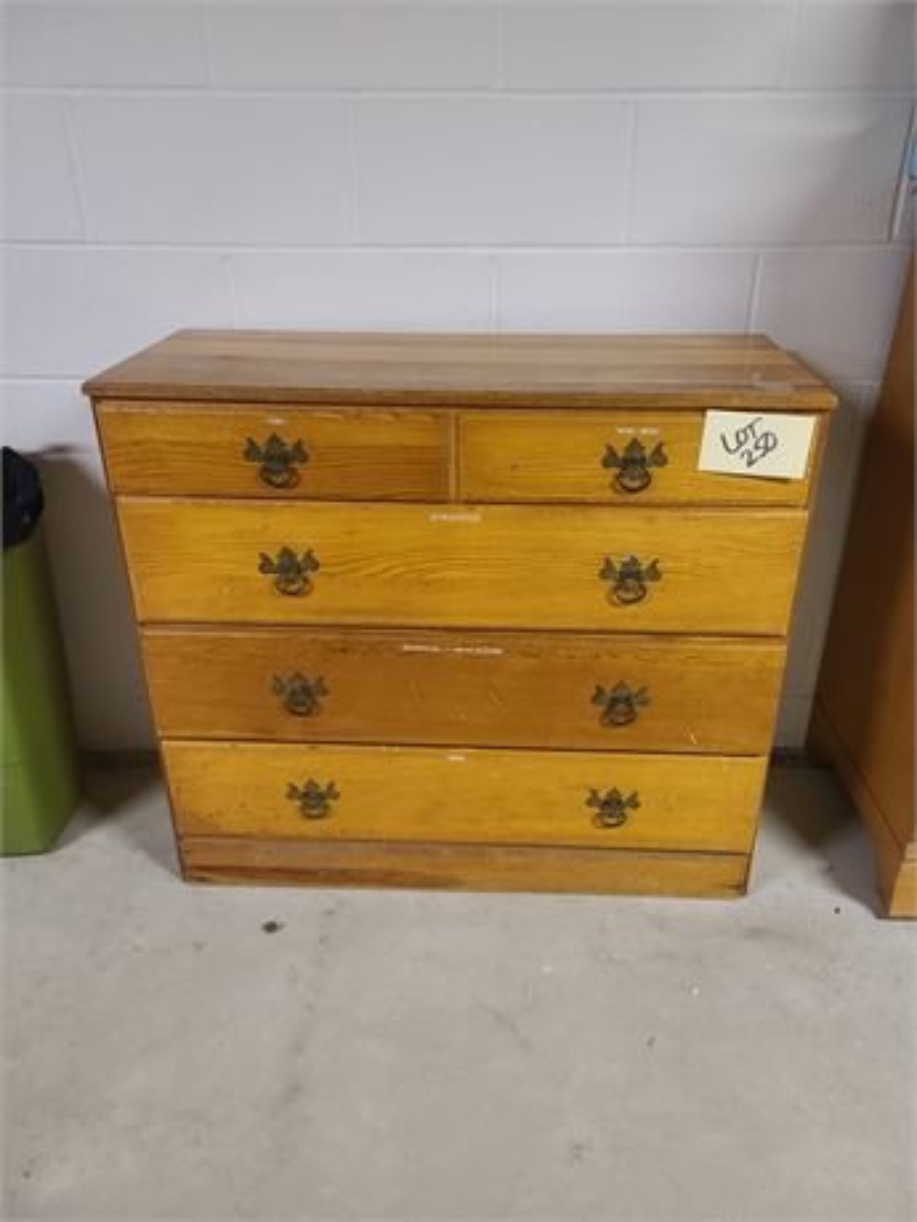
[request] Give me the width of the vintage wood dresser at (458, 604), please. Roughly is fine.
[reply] 0.9 m
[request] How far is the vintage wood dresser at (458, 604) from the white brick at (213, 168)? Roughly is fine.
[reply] 0.7 m
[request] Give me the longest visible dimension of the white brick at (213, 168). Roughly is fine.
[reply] 0.4 m
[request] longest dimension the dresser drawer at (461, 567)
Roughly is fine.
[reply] 0.9 m
